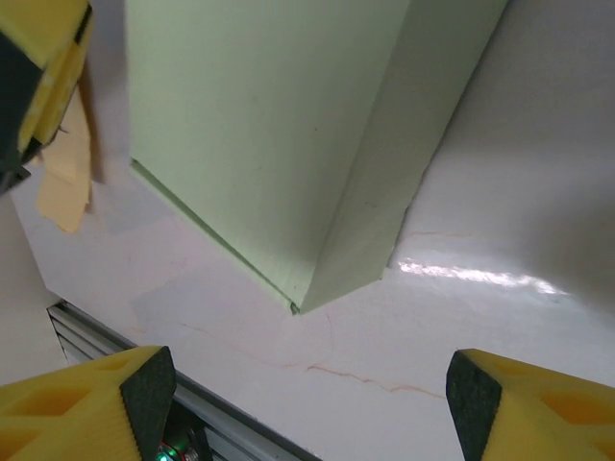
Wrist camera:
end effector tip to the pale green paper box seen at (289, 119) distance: 2.4 inches.
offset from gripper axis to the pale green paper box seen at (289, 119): Left: 0.2 inches and up: 2.1 inches.
